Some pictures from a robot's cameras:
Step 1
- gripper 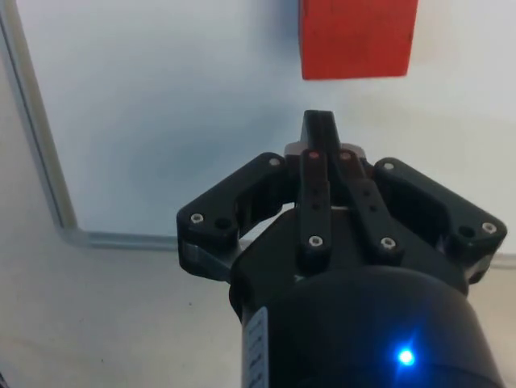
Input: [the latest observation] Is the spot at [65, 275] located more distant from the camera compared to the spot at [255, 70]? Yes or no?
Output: Yes.
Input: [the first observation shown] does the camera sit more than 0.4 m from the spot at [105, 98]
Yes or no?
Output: No.
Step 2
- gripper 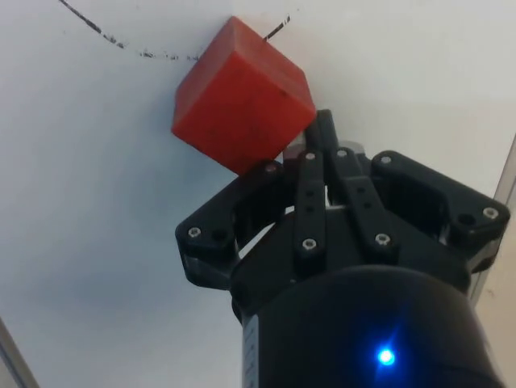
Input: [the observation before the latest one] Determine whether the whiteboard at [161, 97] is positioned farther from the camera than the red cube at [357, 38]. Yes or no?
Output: Yes.
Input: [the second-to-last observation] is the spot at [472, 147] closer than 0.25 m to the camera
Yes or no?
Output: No.
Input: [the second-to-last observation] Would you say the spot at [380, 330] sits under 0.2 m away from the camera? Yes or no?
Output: Yes.
